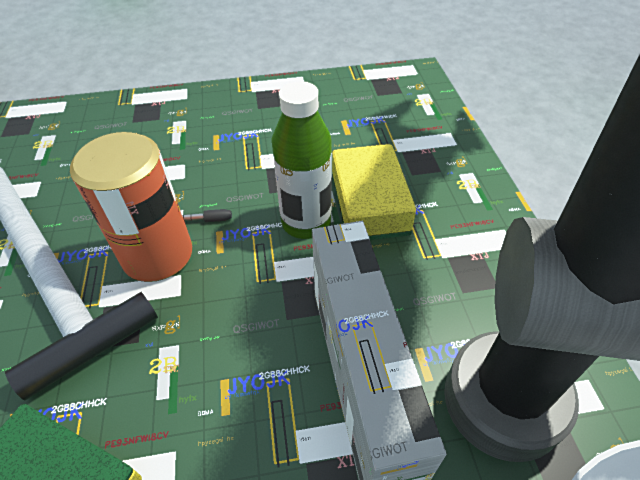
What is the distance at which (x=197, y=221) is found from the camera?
0.48 meters

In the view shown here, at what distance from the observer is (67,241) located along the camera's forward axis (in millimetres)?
464

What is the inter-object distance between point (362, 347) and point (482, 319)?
15.8 centimetres

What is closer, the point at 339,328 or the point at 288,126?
the point at 339,328

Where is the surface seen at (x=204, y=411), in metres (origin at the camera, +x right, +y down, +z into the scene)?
(-0.086, 0.128, 0.353)

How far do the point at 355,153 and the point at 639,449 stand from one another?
0.33 metres

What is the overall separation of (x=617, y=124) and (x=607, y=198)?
0.03 meters

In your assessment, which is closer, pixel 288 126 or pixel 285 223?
pixel 288 126

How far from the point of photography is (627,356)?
0.22 meters

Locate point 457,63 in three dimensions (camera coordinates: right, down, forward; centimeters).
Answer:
(65.8, -84.5, 226.4)

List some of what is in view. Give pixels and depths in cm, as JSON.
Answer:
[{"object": "sponge", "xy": [373, 191], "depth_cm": 44.9}, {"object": "box", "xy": [372, 361], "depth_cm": 28.1}]

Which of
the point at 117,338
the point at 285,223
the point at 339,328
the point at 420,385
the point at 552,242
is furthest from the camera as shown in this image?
the point at 285,223

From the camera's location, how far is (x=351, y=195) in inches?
17.57

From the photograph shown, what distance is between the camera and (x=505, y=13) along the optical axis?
2.59 meters

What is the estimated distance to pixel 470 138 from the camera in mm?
557

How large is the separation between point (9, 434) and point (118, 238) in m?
0.15

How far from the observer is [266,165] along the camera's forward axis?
53.2cm

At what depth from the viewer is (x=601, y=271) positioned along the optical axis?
0.20 m
